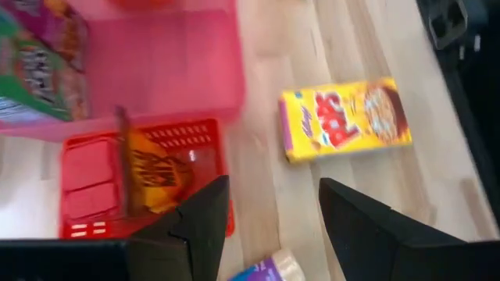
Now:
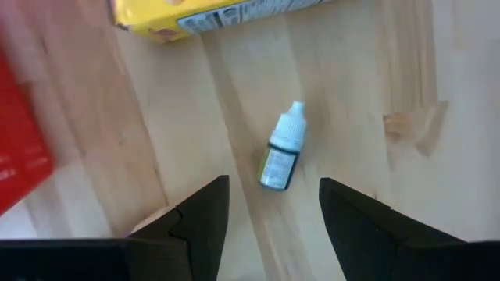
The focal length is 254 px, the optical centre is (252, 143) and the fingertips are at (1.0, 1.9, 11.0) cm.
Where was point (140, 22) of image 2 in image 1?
[301, 155]
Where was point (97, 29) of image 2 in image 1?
[262, 154]
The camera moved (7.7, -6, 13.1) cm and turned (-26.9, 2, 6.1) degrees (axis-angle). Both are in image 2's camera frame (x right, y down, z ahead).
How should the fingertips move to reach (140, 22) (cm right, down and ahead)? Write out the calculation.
Same point in image 1: (301, 155)
Lens distortion: small
With the camera's turn undone = (301, 155) rotated by (26.9, -2, -6.1) degrees = (290, 24)
Parallax in x = 290 - 140 = 150 px
Pixels from centre = 290 - 252 = 38 px
Depth = (focal length * move right - pixels from centre * move ahead) / parallax = (254 * 7.7 - 38 * 13.1) / 150 = (1955.8 - 497.8) / 150 = 1458 / 150 = 9.7 cm
Right of the camera = (x - centre x) * depth / focal length = (140 - 252) * 9.7 / 254 = -4.3 cm
Down from the camera = (y - centre y) * depth / focal length = (22 - 143) * 9.7 / 254 = -4.6 cm
From the fingertips = (right, down, depth) - fingertips = (-4.3, -4.6, 9.7) - (1.0, 1.9, 11.0) = (-5.3, -6.5, -1.3) cm
Between the fingers? no
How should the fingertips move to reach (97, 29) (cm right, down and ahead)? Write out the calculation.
Same point in image 1: (262, 154)
Lens distortion: small
With the camera's turn undone = (262, 154) rotated by (26.9, -2, -6.1) degrees = (248, 27)
Parallax in x = 248 - 97 = 151 px
Pixels from centre = 248 - 252 = -4 px
Depth = (focal length * move right - pixels from centre * move ahead) / parallax = (254 * 7.7 - (-4) * 13.1) / 151 = (1955.8 - (-52.4)) / 151 = 2008.2 / 151 = 13.3 cm
Right of the camera: about -8.2 cm
Down from the camera: about -6.1 cm
From the fingertips = (right, down, depth) - fingertips = (-8.2, -6.1, 13.3) - (1.0, 1.9, 11.0) = (-9.2, -8.0, 2.3) cm
Between the fingers? no
